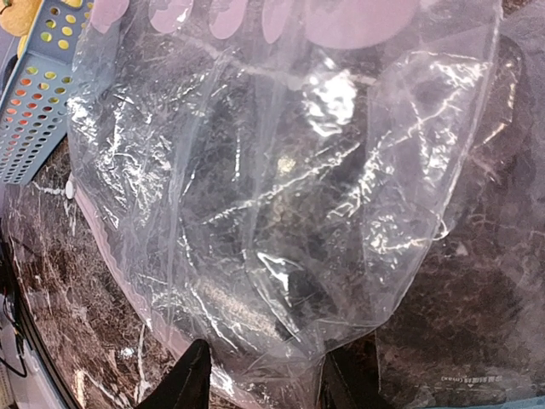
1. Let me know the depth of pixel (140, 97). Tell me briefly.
Roughly 17.3 cm.
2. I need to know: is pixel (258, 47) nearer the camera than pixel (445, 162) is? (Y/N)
N.
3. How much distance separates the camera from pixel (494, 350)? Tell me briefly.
Somewhere near 6.7 cm.
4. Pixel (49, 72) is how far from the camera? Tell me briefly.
15.6 cm.
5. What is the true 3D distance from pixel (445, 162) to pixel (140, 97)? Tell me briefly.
Just about 17.7 cm.
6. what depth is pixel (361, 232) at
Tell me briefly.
Estimated at 9.7 cm.
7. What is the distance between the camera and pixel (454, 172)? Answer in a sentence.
Its depth is about 8.2 cm.
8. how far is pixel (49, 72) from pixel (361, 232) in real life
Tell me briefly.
Close to 22.3 cm.
